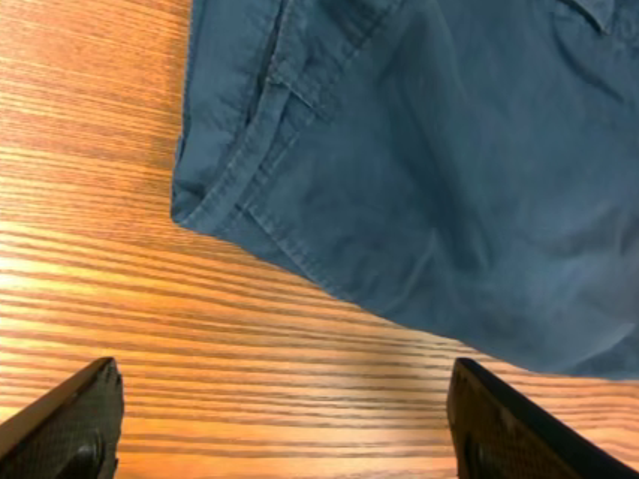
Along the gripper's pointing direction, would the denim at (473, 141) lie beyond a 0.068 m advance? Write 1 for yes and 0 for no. 1
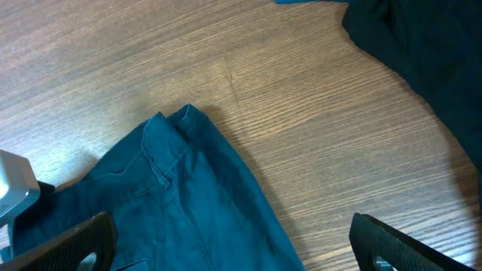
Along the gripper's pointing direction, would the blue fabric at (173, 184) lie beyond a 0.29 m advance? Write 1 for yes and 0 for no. 0
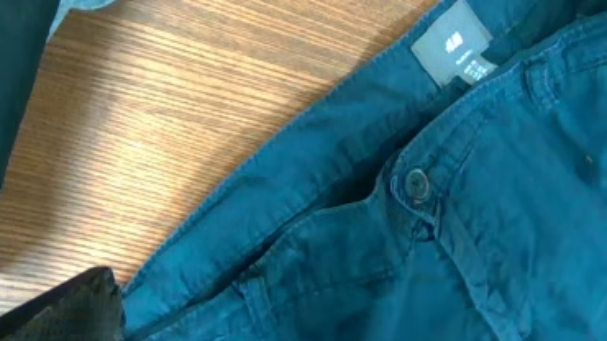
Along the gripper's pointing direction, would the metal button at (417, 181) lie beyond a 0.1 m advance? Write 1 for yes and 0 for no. 1
